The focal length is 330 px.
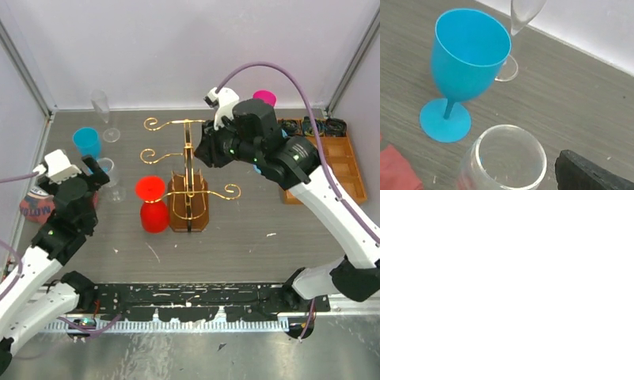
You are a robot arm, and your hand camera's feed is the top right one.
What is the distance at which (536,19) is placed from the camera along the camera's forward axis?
66.5 cm

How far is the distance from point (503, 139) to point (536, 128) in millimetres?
240

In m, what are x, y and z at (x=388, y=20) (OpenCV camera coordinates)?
(-0.202, -0.128, 0.545)

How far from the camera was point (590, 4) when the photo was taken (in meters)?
0.61

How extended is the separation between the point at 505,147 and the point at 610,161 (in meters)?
0.29

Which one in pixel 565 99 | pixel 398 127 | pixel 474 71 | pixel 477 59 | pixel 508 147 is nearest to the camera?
pixel 508 147

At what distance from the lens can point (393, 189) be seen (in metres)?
0.33

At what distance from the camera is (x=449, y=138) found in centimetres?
44.4

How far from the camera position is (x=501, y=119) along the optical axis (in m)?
0.49

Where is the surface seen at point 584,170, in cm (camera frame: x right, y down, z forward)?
(2.7, 2.7, 11.8)

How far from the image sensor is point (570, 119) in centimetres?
53.9

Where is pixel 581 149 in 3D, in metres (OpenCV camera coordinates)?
(0.112, 0.084, 0.508)

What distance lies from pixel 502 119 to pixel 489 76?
0.536 feet

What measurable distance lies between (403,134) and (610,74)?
404 mm

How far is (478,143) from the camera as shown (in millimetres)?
249

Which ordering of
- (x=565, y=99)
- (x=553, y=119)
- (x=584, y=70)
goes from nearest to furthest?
(x=553, y=119), (x=565, y=99), (x=584, y=70)

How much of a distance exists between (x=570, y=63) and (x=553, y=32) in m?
0.09

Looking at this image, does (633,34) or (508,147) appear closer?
(508,147)

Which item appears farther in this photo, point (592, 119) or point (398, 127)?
point (592, 119)

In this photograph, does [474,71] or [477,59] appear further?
[477,59]

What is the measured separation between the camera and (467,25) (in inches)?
14.78

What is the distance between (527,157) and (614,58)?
0.46m

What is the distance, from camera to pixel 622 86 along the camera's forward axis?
2.058 feet
